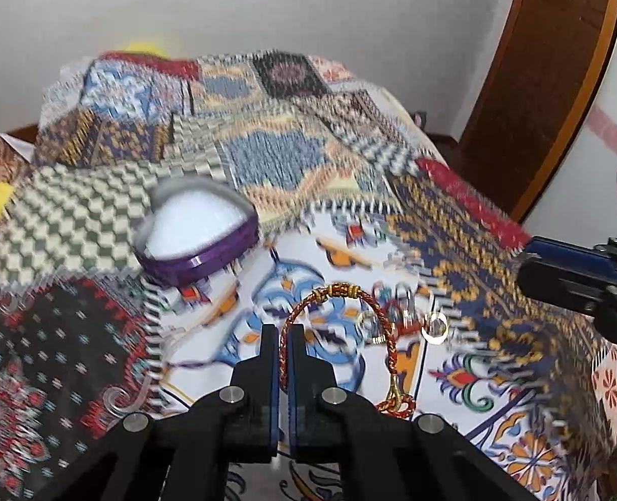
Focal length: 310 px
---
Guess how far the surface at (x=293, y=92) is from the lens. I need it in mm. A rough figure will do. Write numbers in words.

Six hundred forty-five millimetres

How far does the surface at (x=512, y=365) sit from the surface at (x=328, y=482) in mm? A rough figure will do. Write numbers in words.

One hundred thirty millimetres

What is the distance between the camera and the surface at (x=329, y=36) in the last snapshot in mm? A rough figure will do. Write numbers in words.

One thousand two hundred seventy-five millimetres

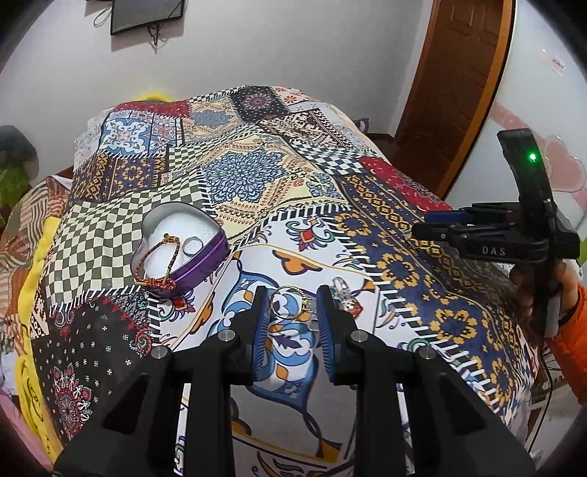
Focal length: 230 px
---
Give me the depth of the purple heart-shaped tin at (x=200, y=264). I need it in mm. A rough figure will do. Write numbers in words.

One hundred ninety-three millimetres

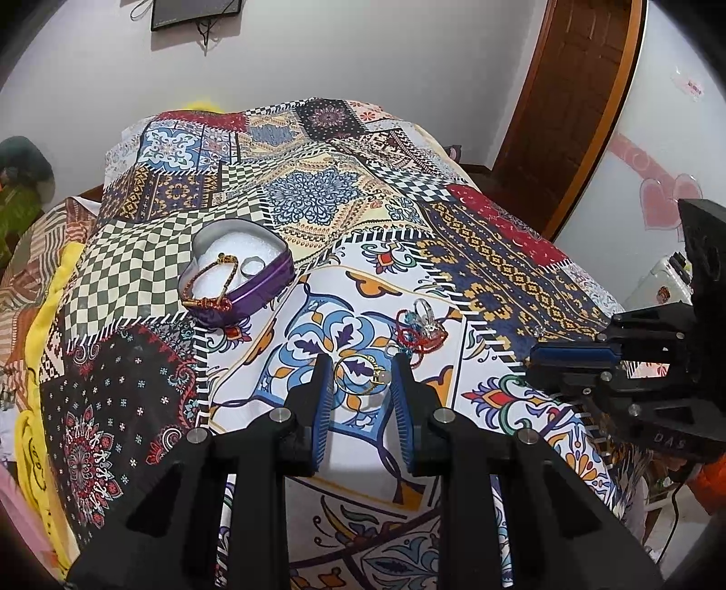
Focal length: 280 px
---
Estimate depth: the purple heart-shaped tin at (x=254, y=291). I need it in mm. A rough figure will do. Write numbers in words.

Two hundred seven millimetres

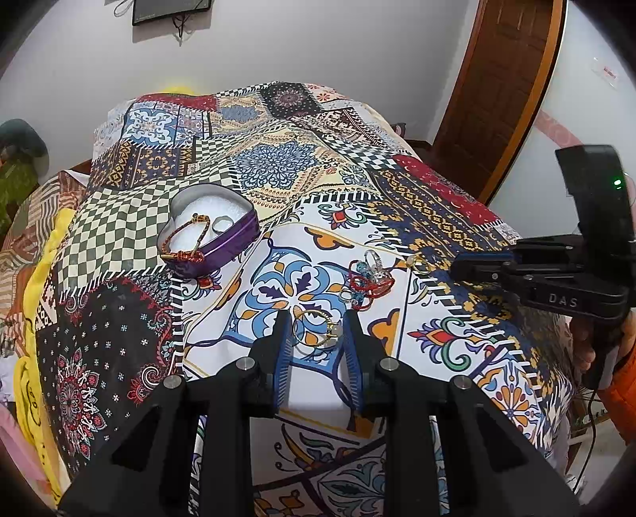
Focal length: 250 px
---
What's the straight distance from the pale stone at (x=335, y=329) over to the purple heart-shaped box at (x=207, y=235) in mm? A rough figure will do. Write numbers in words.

One hundred forty-two millimetres

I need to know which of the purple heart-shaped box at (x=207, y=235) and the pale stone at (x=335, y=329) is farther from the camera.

The purple heart-shaped box

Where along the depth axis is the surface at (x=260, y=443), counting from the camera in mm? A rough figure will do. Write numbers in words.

Eighty-nine millimetres

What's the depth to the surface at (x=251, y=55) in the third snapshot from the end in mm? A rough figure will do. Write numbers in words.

One thousand fifteen millimetres

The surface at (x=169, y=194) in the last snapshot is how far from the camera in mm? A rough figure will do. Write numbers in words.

Two hundred seventy-five millimetres

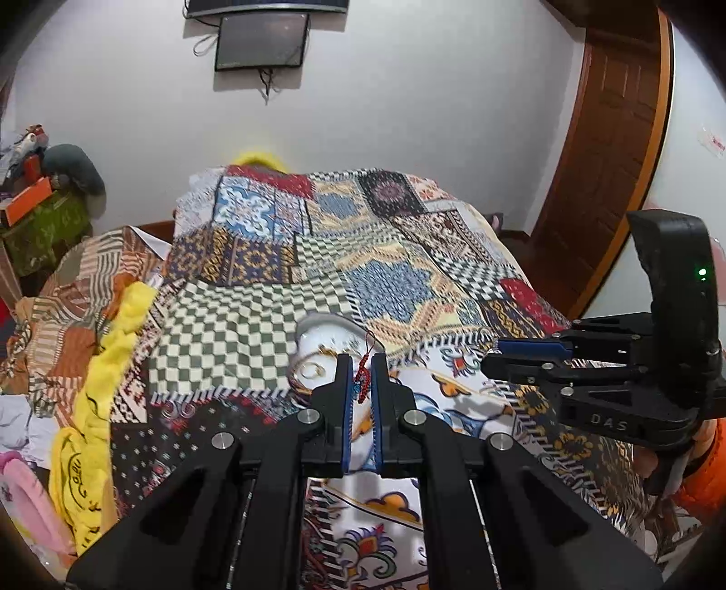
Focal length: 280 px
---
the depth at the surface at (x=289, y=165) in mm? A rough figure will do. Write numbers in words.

One thousand two hundred ninety millimetres

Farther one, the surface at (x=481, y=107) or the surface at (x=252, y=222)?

The surface at (x=481, y=107)

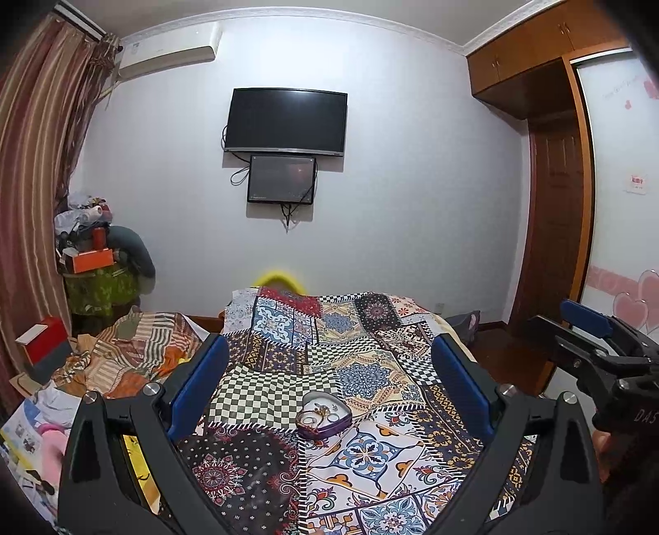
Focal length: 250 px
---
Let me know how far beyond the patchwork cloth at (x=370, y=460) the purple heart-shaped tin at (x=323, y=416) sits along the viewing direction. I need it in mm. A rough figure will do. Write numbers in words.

One hundred seventeen millimetres

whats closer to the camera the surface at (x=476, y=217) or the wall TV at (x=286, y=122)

The wall TV at (x=286, y=122)

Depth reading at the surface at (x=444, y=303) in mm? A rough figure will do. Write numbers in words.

One thousand eight hundred eighty-five millimetres

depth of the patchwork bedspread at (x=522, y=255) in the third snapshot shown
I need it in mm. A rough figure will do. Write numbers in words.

Two hundred eighty-nine millimetres

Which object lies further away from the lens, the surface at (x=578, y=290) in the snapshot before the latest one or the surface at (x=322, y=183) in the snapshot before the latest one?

The surface at (x=578, y=290) in the snapshot before the latest one

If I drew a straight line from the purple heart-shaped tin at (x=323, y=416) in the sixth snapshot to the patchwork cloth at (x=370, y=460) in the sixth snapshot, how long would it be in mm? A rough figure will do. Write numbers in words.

One hundred thirty-seven millimetres

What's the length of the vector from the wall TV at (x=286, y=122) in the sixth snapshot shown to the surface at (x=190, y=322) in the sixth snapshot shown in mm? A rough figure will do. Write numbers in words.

One thousand two hundred thirty-two millimetres

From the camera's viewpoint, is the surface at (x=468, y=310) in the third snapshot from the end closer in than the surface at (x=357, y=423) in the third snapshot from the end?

No

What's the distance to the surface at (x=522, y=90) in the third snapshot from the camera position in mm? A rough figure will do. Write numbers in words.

One thousand four hundred five millimetres

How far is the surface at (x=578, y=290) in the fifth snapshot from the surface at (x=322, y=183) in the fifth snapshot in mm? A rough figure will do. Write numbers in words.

One thousand eight hundred eighteen millimetres

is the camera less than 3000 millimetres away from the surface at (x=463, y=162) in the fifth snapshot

Yes

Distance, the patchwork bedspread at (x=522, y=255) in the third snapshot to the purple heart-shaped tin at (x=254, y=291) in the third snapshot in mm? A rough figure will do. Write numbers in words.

Two hundred eighty-eight millimetres

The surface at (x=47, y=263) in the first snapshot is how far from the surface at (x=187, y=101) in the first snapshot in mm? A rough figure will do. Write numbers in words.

Four hundred thirty millimetres

